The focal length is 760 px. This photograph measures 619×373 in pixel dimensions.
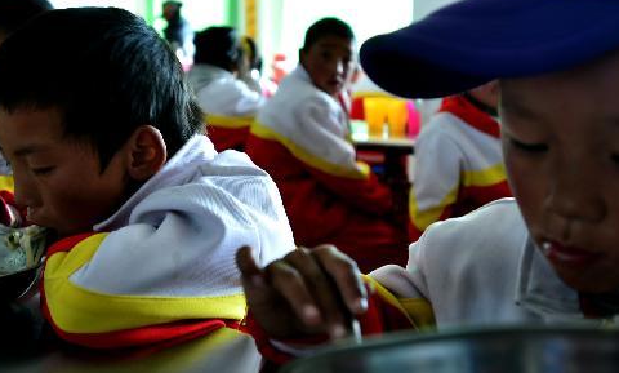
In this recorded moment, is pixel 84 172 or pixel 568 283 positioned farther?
pixel 84 172

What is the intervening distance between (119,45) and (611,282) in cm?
69

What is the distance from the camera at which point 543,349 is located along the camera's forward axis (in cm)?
34

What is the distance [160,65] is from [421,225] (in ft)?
4.57

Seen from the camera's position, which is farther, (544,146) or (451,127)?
(451,127)

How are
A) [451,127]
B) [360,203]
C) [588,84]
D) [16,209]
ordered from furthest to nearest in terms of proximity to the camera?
[360,203] > [451,127] > [16,209] > [588,84]

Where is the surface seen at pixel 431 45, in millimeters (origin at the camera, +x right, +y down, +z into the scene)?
(102, -118, 639)

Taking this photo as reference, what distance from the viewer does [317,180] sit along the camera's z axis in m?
2.94

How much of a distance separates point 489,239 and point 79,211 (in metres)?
0.53

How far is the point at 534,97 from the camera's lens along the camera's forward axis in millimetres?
603

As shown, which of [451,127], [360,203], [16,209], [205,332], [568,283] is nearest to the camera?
[568,283]

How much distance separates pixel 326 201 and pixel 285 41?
7.04m

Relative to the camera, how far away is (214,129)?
3.83 metres

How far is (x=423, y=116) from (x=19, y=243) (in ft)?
12.8

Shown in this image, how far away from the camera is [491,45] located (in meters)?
0.60

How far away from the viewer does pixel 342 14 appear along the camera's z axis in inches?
360

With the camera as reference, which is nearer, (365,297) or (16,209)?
(365,297)

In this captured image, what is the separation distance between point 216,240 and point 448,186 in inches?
58.1

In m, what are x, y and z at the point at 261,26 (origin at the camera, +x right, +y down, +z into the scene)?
(-0.63, -2.08, 9.71)

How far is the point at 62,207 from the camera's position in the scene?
100 cm

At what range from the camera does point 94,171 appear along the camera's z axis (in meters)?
1.00

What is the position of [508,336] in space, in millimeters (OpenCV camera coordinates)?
(86, 64, 341)

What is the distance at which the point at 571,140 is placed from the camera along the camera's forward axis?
589 millimetres
